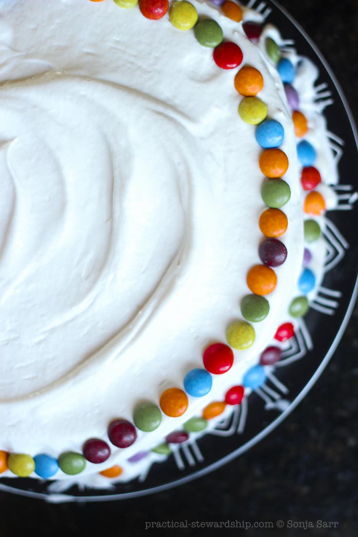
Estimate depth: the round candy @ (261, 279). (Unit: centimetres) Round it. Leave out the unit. 35
